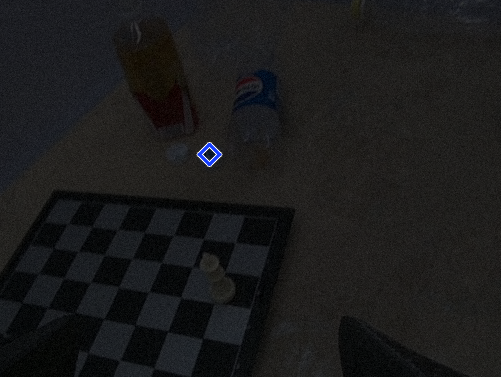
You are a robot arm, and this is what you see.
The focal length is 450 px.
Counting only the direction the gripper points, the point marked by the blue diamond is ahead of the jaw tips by 15 inches.
